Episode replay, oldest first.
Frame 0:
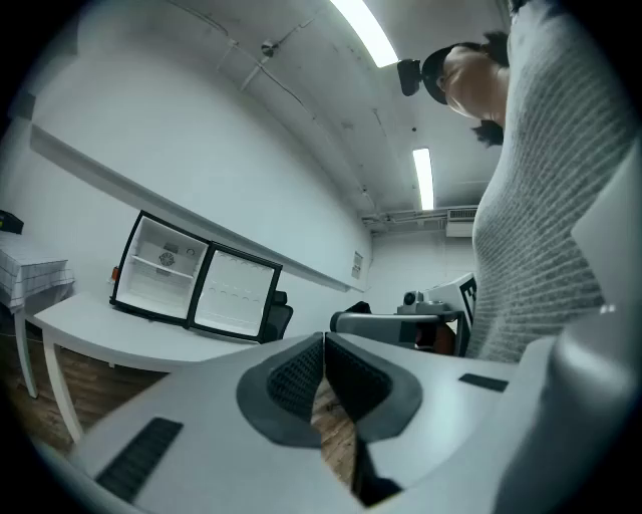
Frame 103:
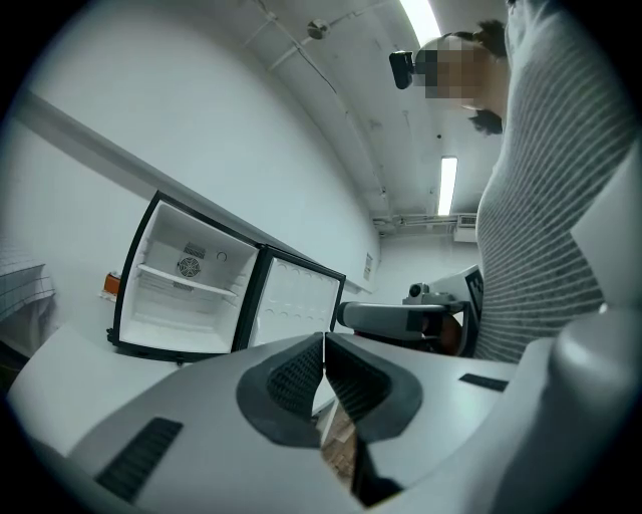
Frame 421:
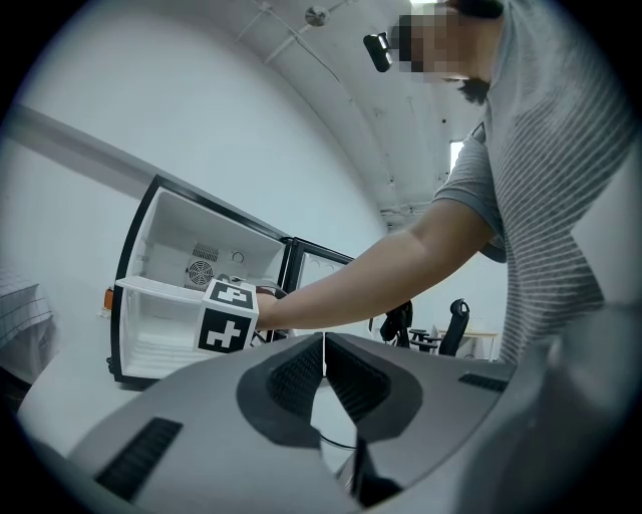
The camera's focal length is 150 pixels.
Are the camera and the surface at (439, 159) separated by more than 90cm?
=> Yep.
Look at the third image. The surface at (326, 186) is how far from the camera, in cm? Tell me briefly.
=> Estimated at 160cm.
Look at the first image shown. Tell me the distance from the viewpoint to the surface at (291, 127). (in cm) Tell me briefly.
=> Approximately 170cm.
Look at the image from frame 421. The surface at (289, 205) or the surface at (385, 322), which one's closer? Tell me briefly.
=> It's the surface at (289, 205).
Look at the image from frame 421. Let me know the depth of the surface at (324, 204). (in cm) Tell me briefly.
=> 156cm from the camera.
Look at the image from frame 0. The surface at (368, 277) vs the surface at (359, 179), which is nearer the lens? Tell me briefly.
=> The surface at (359, 179) is closest.
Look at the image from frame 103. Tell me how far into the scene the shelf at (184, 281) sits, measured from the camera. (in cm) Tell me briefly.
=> 39cm or so.
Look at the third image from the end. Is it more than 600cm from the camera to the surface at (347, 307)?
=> Nope.
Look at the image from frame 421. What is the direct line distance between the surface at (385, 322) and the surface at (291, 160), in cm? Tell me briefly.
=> Close to 206cm.
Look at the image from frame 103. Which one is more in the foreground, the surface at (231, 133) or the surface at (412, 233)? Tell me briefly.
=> The surface at (231, 133) is closer to the camera.
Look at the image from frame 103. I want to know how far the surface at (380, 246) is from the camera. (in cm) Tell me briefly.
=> 384cm.
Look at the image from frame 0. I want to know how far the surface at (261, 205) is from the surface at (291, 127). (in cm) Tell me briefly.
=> Roughly 127cm.
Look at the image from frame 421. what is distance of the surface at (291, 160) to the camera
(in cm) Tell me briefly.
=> About 119cm from the camera.
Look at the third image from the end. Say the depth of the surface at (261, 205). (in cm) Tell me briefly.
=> The depth is 152cm.
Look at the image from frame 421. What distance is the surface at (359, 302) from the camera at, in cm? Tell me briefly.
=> The surface at (359, 302) sits about 19cm away.
